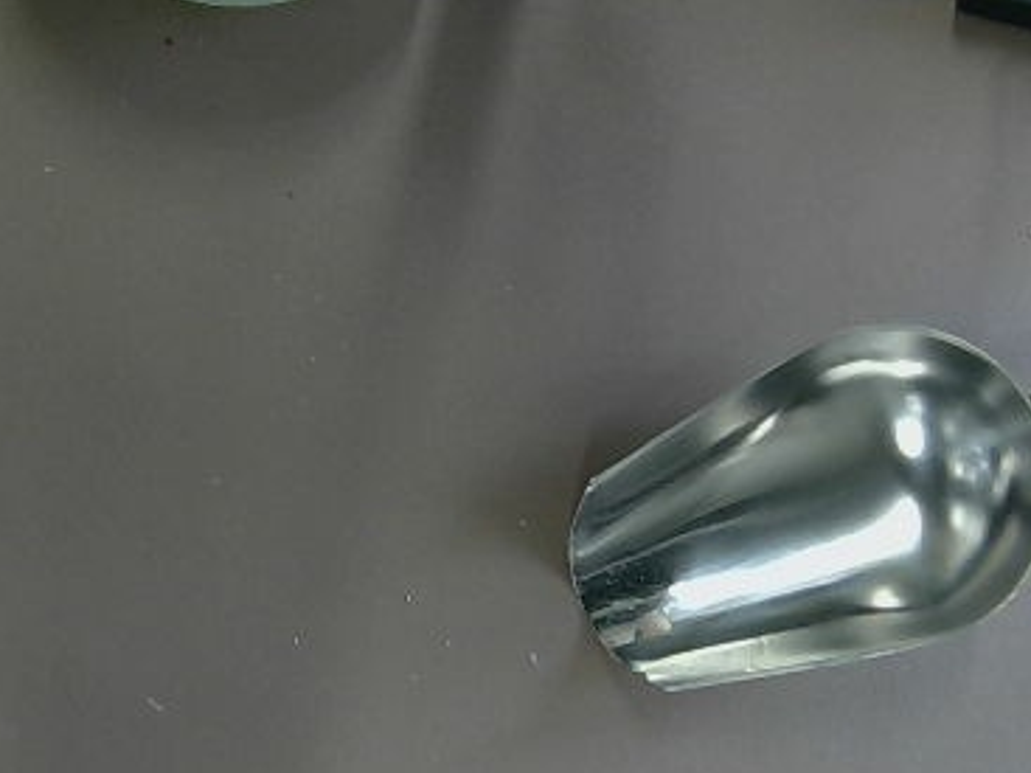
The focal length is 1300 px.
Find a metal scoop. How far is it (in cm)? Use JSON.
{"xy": [818, 501], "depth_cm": 40.2}
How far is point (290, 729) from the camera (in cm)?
40.6
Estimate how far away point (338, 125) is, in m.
0.433
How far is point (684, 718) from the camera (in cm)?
41.8
